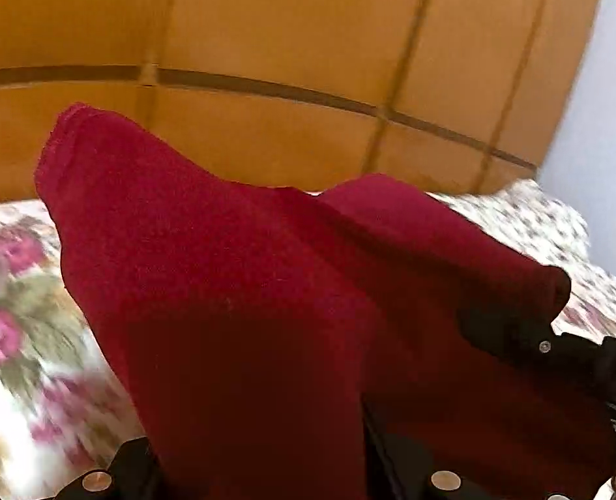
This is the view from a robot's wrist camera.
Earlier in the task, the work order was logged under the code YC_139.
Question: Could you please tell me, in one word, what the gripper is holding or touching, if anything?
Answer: Fabric

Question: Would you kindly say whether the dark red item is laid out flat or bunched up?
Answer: Bunched up

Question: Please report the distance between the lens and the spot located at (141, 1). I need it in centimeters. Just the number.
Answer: 34.9

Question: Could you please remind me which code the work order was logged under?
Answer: YC_139

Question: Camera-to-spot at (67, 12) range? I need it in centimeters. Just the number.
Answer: 30.8

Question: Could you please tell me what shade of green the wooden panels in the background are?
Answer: They're orange-brown, not green.

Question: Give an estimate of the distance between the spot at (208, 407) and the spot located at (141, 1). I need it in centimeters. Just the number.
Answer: 43.7

